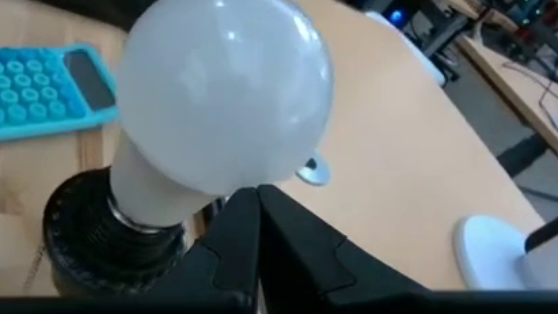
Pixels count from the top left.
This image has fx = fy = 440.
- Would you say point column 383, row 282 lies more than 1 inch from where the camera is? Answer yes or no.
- yes
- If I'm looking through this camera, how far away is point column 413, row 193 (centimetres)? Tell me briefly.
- The camera sees point column 413, row 193 at a depth of 79.0 centimetres.
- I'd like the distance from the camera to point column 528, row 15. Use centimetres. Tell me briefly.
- Point column 528, row 15 has a depth from the camera of 368.1 centimetres.
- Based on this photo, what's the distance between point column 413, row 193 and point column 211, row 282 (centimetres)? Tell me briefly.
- The distance from point column 413, row 193 to point column 211, row 282 is 76.5 centimetres.
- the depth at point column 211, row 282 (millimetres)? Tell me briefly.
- Point column 211, row 282 has a depth from the camera of 62 millimetres.
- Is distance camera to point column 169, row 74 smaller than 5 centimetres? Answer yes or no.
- no
